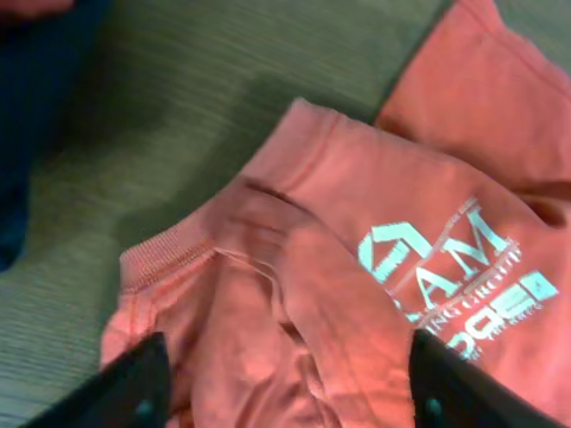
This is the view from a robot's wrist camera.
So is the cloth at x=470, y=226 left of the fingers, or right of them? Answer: Right for the cloth at x=470, y=226.
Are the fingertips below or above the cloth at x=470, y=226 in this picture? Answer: The fingertips appear below the cloth at x=470, y=226 in the picture.
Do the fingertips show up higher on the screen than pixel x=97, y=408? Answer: Yes.
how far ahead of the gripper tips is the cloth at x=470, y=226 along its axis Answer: Estimated 96 mm.
